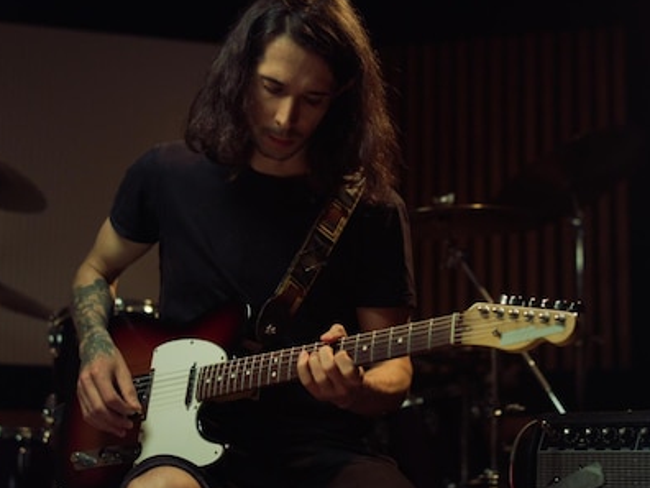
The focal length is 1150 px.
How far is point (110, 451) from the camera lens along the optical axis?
267 centimetres

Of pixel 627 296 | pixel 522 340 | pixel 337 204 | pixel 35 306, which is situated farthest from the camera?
pixel 627 296

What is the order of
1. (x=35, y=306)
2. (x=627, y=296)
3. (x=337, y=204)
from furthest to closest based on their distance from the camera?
(x=627, y=296) → (x=35, y=306) → (x=337, y=204)

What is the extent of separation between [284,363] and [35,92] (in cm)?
434

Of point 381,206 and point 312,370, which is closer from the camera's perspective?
point 312,370

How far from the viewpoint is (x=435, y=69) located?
22.8ft

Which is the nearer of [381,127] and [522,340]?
[522,340]

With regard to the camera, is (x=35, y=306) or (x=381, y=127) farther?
(x=35, y=306)

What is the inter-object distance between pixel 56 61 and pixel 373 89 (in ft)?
12.3

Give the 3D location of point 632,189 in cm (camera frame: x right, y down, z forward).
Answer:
(175, -31, 648)

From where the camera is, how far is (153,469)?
2.45 metres

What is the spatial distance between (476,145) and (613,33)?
102 cm

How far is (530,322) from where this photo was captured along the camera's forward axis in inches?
90.0

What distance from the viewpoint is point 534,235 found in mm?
6812

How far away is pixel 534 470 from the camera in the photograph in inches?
101

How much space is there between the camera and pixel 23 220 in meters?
6.41

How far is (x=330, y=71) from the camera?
9.63 feet

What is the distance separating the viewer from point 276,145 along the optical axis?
2.90 metres

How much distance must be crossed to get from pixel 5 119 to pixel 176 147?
362cm

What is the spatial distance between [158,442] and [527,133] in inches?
183

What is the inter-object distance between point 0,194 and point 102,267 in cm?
211

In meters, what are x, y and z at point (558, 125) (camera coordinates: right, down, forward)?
(1.39, -0.70, 6.80)

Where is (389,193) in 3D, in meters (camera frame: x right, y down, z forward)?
(0.17, -0.13, 3.03)
